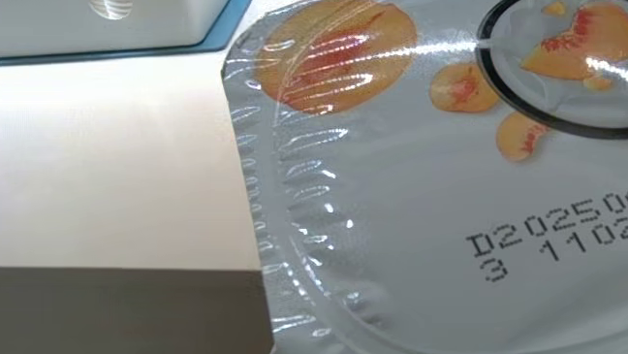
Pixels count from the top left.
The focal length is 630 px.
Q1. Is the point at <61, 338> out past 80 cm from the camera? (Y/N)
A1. N

